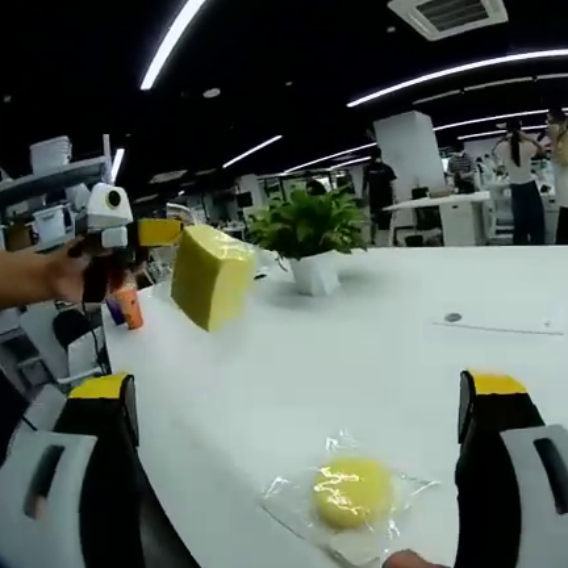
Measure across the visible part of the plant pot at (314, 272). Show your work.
Real size ≈ 14.0 cm
Edges: (294, 279), (337, 271)
Apparent size = sqrt((337 - 294)^2 + (279 - 271)^2) = 44 px
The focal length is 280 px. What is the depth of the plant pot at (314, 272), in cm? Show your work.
Distance = focal length * real size / apparent size = 280 * 14.0 / 44 = 89.1 cm
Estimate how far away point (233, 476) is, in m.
0.25
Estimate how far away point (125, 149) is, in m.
3.77
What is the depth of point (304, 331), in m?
0.66
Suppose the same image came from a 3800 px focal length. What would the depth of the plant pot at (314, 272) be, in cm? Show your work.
Distance = focal length * real size / apparent size = 3800 * 14.0 / 44 = 1209.1 cm
